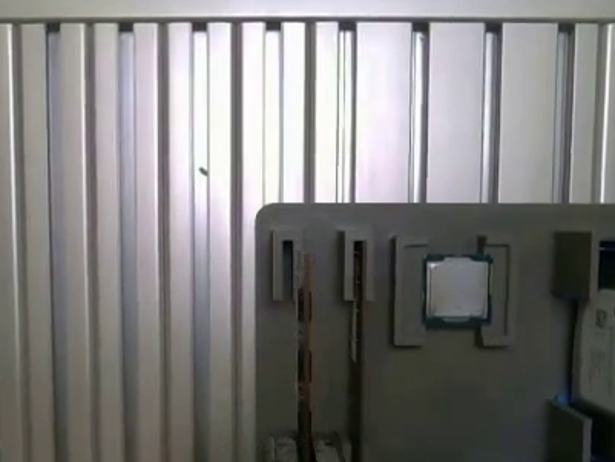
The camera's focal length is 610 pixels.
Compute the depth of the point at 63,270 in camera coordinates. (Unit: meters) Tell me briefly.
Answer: It's roughly 0.326 m from the lens.
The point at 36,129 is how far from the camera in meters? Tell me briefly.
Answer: Its depth is about 0.325 m.
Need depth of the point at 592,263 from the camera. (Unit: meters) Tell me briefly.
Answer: Depth: 0.300 m.
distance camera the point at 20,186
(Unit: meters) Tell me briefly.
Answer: Approximately 0.324 m.
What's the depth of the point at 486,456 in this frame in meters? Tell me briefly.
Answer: Somewhere near 0.333 m.
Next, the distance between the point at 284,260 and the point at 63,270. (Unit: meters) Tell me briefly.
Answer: It's about 0.124 m.
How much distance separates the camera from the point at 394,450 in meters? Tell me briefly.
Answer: The camera is 0.329 m from the point at 394,450.
